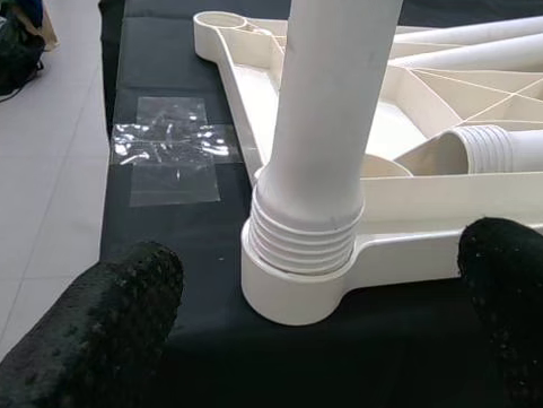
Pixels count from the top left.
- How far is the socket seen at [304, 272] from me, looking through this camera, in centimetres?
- 19.5 centimetres
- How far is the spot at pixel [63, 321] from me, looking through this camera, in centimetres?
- 6.7 centimetres
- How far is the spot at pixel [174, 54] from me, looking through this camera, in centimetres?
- 47.1 centimetres
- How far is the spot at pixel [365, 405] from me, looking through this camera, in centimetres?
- 22.2 centimetres
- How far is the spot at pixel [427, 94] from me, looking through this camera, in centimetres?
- 39.1 centimetres
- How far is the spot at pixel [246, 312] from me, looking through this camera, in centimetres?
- 21.8 centimetres
